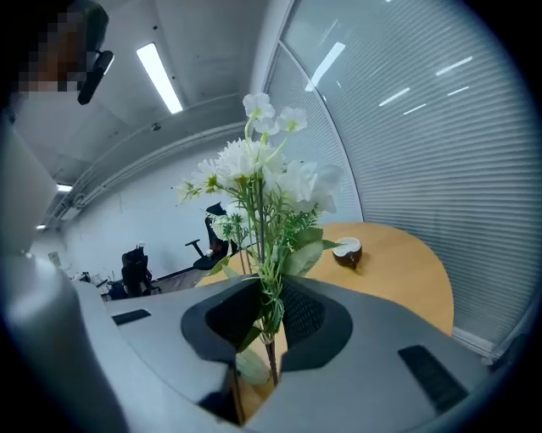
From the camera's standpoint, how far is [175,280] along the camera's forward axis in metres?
2.294

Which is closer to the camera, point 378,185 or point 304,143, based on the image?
point 378,185

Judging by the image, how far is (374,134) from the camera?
0.473 m

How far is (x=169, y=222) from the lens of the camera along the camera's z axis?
7.995 ft

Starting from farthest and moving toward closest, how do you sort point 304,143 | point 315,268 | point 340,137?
point 304,143 > point 340,137 > point 315,268

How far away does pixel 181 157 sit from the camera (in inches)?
95.20

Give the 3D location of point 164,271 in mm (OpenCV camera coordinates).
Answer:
(-2566, 1353, 2456)

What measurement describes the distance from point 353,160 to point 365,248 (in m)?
0.550

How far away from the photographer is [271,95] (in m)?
1.121

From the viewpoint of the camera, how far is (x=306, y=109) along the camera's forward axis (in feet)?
2.645

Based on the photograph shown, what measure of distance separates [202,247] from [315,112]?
3.043 m

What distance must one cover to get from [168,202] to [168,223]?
0.477m

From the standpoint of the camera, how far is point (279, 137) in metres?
1.389

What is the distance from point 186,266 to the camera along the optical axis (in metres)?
2.576

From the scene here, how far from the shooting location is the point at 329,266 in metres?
0.417

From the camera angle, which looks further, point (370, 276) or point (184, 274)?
point (184, 274)

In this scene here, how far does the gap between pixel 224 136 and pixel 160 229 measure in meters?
2.616

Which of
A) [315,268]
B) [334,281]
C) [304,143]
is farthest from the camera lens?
[304,143]

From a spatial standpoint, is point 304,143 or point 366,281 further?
point 304,143

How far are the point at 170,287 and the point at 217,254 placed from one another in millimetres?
1663

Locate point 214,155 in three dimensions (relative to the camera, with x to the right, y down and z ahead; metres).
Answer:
(-1.284, -1.376, 2.586)

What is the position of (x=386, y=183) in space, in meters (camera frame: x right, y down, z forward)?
(0.602, -0.170, 0.524)

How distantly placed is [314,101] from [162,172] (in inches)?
128.10
